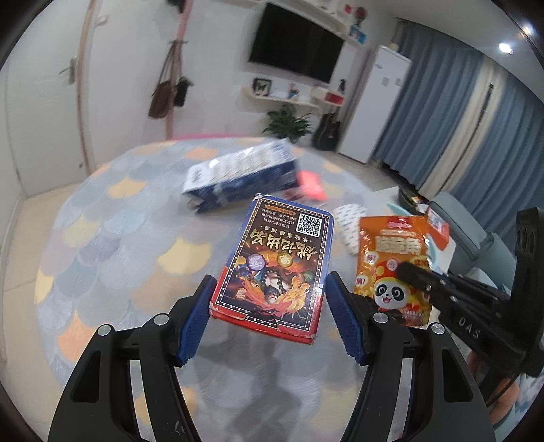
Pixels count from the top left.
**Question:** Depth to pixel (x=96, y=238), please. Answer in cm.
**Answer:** 17.5 cm.

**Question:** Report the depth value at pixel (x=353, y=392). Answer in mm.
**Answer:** 135 mm.

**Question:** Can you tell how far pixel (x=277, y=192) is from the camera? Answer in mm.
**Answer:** 235 mm.

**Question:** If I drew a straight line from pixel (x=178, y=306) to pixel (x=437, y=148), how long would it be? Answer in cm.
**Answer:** 301.8 cm.

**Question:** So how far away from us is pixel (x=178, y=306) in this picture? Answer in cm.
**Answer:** 8.4 cm.

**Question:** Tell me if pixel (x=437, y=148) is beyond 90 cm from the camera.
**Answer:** Yep.

